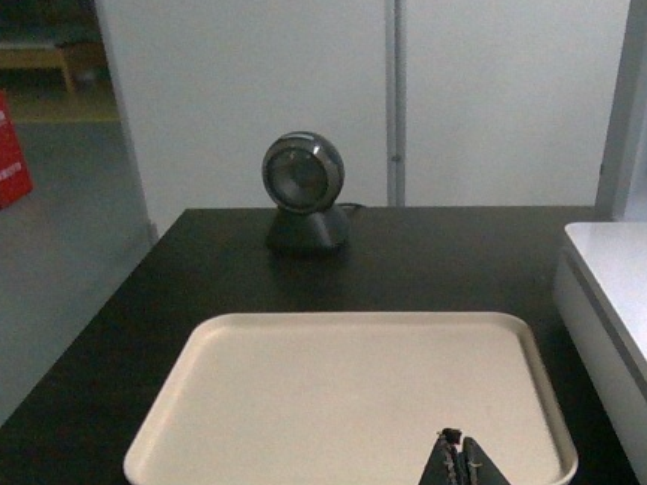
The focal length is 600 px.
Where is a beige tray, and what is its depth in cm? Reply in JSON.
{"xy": [277, 405], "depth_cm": 46.5}
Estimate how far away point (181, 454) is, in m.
0.416
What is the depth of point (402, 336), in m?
0.548
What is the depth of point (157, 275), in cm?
66.0
